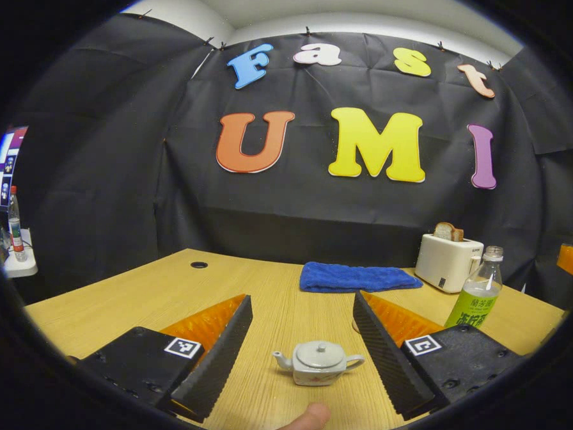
Q: Relative to the camera, is the point at (197, 317) farther off than the wooden table @ (147, 299)? Return a boolean. (Use "NOT_FOUND" if it's out of view.)
A: false
Q: What's the camera's distance to the point at (240, 192)? (in millimetres) No need to be exact.
A: 705
Q: Find a blue towel. Give the pixel, then the depth in millimetres. (Use "NOT_FOUND" if it's out of view.)
A: (358, 277), 487 millimetres
Q: Not the pixel distance, the real one: how far is the point at (311, 65) from the point at (132, 259)? (in millimetres) No need to be exact.
A: 1192
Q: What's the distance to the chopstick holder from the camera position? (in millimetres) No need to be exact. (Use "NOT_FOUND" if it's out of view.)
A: NOT_FOUND
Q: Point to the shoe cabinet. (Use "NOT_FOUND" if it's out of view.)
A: NOT_FOUND
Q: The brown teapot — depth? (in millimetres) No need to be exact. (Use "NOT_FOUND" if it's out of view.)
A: NOT_FOUND
Q: Depth of the white toaster from the viewer? (in millimetres) No need to be exact. (Use "NOT_FOUND" if it's out of view.)
A: 395
